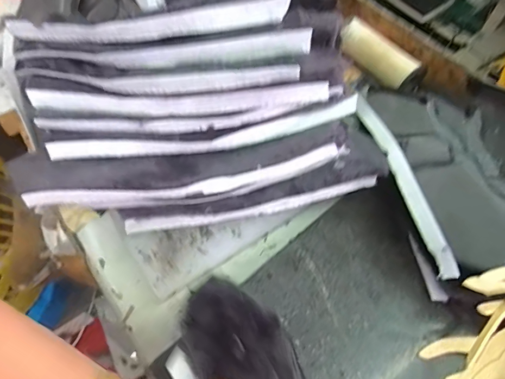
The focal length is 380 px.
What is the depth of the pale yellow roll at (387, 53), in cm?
57.3
